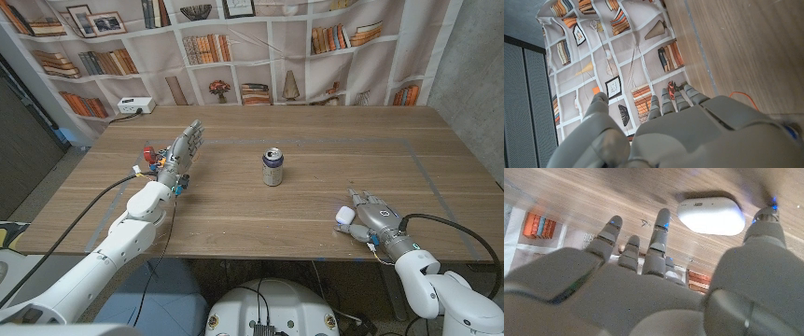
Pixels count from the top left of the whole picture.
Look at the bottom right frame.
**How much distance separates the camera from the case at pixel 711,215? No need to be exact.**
Approx. 15 cm.

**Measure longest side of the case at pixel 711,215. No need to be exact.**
Approx. 6 cm.

